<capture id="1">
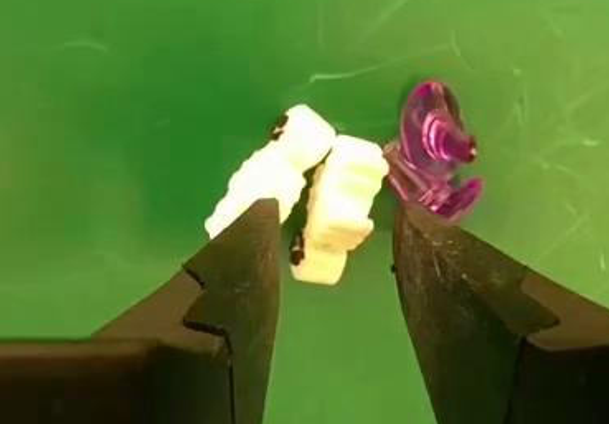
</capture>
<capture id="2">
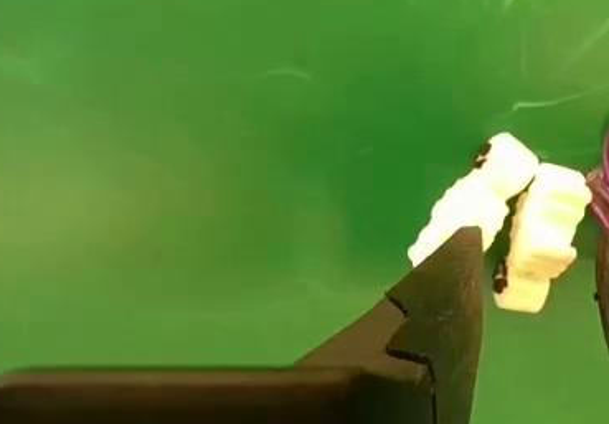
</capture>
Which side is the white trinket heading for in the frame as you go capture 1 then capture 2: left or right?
Right.
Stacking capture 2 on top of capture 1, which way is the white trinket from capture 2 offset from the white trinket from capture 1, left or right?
Right.
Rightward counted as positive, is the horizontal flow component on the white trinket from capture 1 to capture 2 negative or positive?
Positive.
